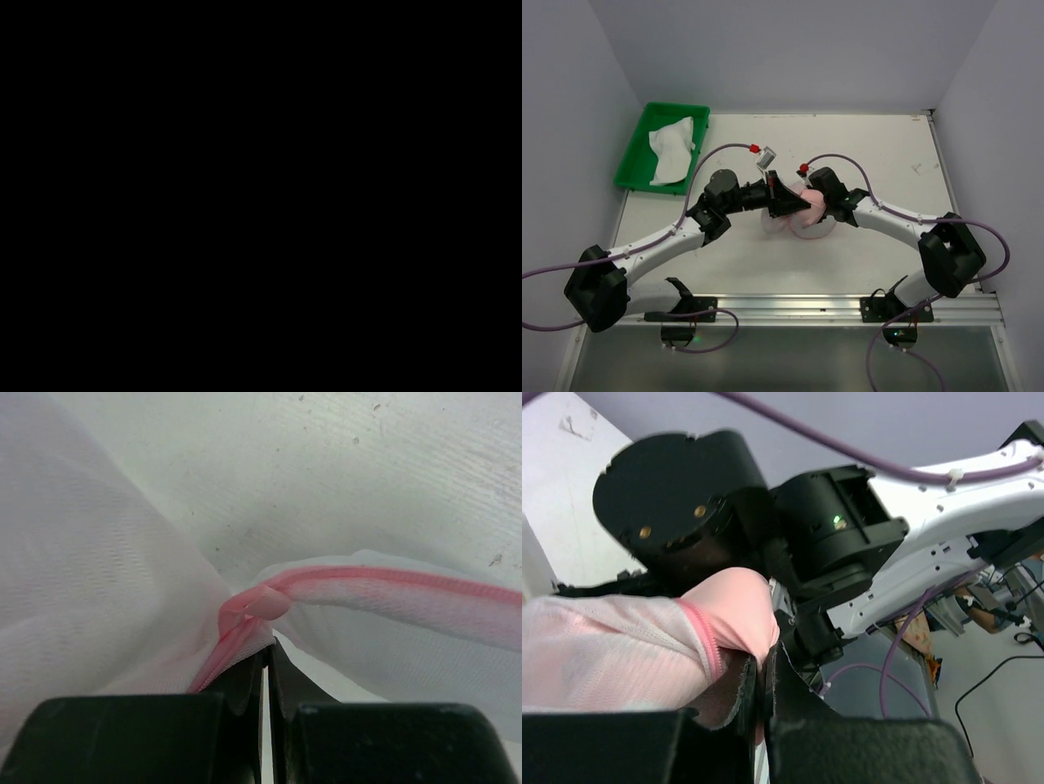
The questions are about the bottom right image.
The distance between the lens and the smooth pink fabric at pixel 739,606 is 12 centimeters.
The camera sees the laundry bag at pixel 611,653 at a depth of 11 centimeters.
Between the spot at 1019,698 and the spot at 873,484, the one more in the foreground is the spot at 873,484.
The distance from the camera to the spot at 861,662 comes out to 73 centimeters.
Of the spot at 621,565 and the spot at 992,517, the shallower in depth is the spot at 992,517.
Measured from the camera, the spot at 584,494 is 46 centimeters away.
